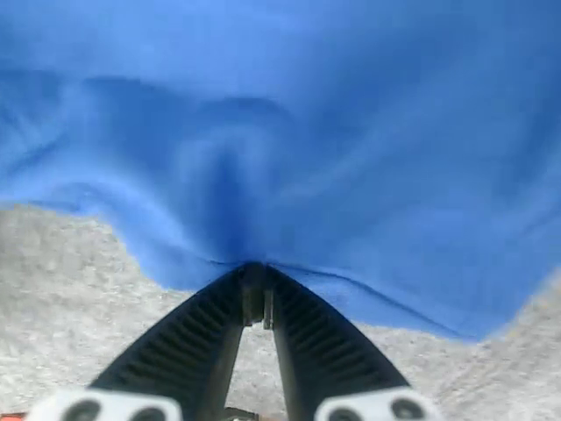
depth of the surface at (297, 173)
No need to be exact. 13 cm
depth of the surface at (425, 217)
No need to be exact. 13 cm
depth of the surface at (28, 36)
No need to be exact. 10 cm
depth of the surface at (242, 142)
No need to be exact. 12 cm
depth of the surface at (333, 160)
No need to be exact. 12 cm
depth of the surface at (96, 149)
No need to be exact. 12 cm
